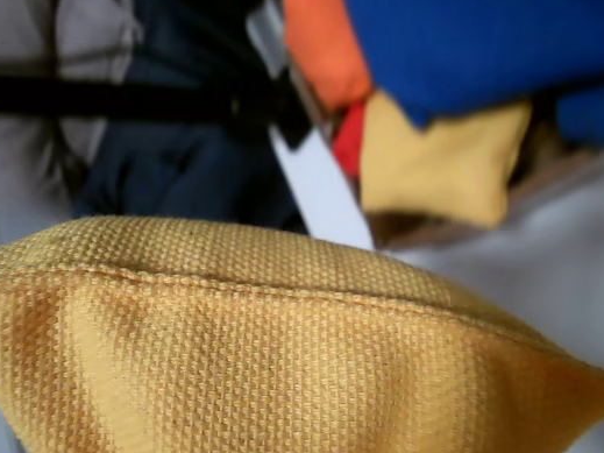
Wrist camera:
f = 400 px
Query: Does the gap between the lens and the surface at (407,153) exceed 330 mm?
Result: no
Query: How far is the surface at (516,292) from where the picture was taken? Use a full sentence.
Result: In camera coordinates, the surface at (516,292) has a depth of 240 mm.
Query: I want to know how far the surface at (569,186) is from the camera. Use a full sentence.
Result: The surface at (569,186) is at a depth of 211 mm.
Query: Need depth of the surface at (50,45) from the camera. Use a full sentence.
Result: In this image, the depth of the surface at (50,45) is roughly 652 mm.
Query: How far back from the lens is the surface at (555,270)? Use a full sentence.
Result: The camera sees the surface at (555,270) at a depth of 224 mm.
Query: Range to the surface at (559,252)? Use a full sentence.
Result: From the lens, the surface at (559,252) is about 221 mm away.
